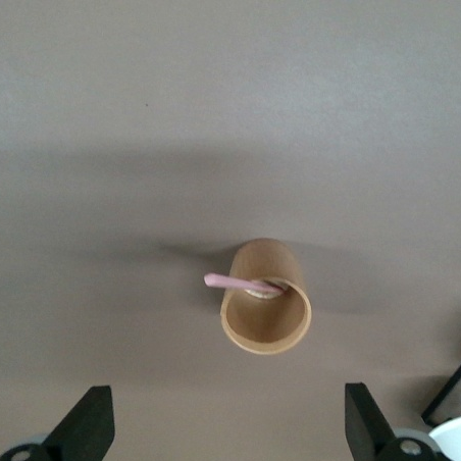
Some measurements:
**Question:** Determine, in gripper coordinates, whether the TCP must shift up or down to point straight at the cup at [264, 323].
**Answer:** Down.

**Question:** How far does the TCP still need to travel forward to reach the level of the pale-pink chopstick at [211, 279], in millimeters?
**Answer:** ~130 millimeters.

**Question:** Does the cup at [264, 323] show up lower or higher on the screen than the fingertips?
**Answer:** Higher.

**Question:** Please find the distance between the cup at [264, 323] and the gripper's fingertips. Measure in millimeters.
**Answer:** ~254 millimeters.

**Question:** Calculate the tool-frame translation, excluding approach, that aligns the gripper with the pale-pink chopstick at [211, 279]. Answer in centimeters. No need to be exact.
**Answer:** Left: 2 centimeters, up: 2 centimeters.

